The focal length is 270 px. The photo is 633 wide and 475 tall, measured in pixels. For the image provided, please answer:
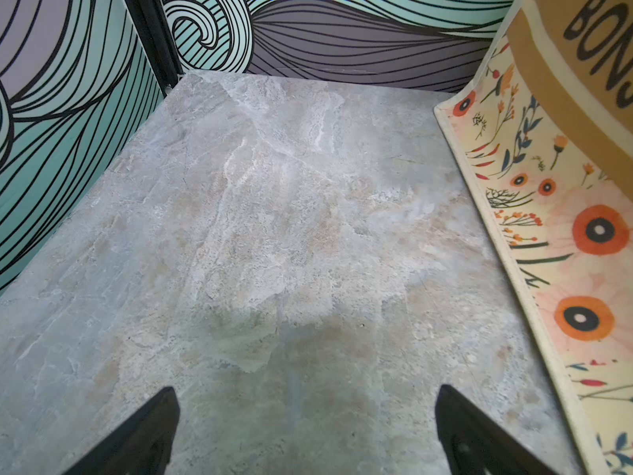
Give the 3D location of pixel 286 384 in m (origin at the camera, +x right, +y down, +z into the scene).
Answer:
(-0.018, 0.082, 0.156)

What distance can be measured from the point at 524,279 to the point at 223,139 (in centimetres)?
29.8

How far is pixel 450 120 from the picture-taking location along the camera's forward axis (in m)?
0.320

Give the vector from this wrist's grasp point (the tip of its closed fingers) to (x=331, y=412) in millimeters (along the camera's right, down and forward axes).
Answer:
(13, 40, 57)

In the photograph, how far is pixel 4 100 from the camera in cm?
21.7

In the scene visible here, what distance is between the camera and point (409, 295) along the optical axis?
0.192 meters

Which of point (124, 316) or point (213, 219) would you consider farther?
point (213, 219)

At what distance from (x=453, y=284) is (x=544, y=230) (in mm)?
93

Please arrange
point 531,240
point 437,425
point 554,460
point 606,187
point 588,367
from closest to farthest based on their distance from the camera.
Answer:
point 437,425, point 554,460, point 588,367, point 606,187, point 531,240

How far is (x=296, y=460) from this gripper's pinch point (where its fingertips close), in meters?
0.071

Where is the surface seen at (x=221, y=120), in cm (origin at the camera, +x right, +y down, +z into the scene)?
(-11.1, -12.6, 30.8)

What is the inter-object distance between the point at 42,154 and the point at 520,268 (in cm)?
43.3

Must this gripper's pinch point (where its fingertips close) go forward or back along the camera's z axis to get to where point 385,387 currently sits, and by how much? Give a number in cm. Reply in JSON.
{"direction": "forward", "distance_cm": 6.5}

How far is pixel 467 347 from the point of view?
173mm

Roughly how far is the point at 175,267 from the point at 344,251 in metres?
0.130

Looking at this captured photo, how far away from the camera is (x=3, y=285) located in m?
0.225

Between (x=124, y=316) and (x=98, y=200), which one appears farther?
(x=98, y=200)

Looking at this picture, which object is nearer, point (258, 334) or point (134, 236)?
point (258, 334)

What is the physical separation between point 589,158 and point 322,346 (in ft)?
0.735

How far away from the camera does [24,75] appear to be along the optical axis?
23.0cm

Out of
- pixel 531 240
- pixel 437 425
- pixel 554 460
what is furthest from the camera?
pixel 531 240

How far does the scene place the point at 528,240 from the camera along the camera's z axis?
0.222m

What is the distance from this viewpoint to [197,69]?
402 millimetres

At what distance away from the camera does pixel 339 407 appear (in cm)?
15.1

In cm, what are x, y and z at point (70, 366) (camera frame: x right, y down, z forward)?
(-15.2, 7.4, 15.7)

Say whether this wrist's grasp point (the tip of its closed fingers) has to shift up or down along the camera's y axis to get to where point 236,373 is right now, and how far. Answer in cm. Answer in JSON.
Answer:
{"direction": "down", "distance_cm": 2.4}

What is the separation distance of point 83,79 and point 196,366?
0.320 meters
